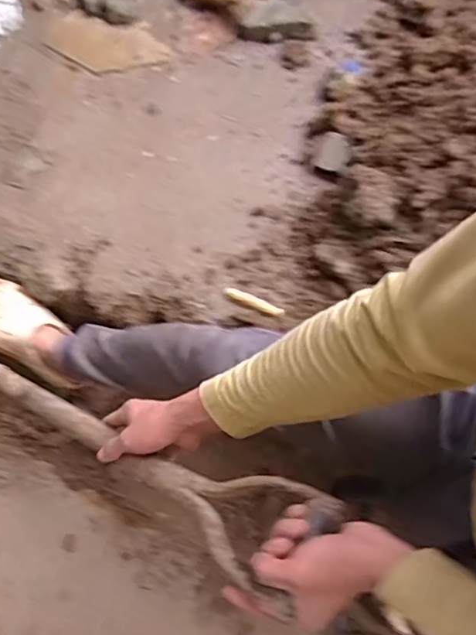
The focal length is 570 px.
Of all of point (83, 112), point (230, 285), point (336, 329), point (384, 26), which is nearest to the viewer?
point (336, 329)

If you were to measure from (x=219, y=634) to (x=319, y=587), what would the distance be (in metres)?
0.401

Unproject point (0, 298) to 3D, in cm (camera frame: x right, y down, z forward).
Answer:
(-40.0, -3.0, 93.3)

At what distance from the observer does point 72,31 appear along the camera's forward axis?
1.158 metres

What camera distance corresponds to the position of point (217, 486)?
558mm

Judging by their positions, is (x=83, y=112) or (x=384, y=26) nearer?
(x=83, y=112)

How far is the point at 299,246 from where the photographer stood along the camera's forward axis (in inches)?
39.19

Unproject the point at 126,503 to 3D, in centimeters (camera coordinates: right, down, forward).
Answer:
(-20.8, 34.9, 101.4)

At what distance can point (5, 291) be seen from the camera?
94.1cm

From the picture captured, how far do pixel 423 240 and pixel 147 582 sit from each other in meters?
0.641

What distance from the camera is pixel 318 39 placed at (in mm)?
1179

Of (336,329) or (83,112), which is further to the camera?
(83,112)

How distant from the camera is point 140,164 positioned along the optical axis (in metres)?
1.053

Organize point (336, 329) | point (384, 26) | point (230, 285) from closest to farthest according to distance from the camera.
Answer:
point (336, 329) < point (230, 285) < point (384, 26)

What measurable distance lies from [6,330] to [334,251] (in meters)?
0.548

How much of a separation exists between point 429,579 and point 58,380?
719 mm

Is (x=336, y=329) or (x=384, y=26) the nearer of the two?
(x=336, y=329)

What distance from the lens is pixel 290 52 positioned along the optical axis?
1158 millimetres

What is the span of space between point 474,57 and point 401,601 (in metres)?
0.904

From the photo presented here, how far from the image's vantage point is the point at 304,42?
3.828 ft

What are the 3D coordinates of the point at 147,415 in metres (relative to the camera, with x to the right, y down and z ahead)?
(-0.095, 0.105, 0.586)

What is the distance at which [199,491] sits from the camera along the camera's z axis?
1.849 ft

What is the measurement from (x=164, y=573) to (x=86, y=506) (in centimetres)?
16.1
